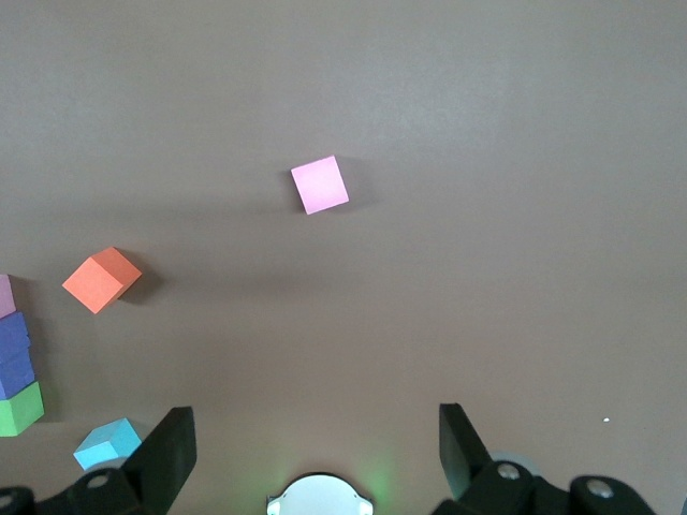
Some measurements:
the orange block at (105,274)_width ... 3.2 in
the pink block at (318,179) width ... 2.3 in
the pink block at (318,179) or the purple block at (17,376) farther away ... the purple block
